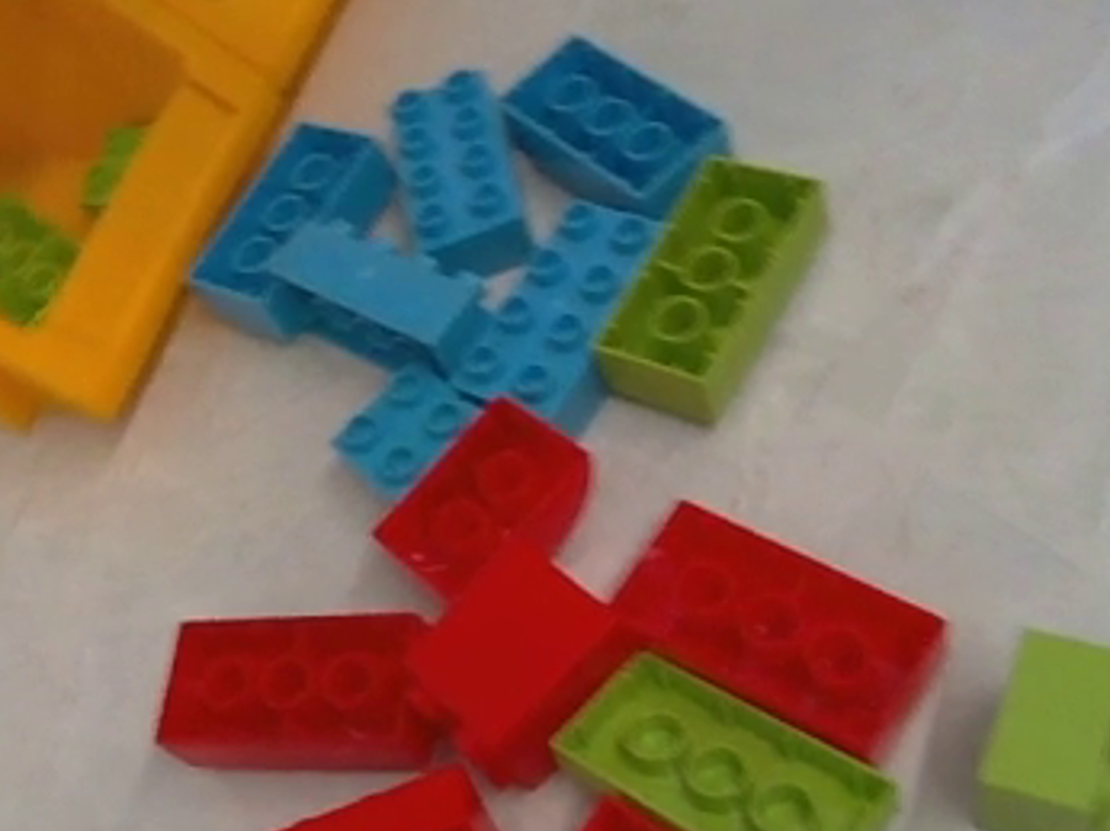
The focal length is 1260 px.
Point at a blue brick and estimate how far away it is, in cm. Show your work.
Location: (473, 251)
Edges: (402, 190), (515, 165)
Size in pixels = √((515 − 402)² + (190 − 165)²) = 116 px
Actual size ≈ 3.2 cm
Depth = focal length × actual size / size in pixels = 1260 × 3.2 / 116 = 34.8 cm
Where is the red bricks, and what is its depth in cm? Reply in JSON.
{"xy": [777, 620], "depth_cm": 26.4}
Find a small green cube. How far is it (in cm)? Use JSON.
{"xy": [1066, 733], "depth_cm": 22.2}
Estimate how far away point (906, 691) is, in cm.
24.7
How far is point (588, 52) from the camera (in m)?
0.36
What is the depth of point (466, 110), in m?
0.36
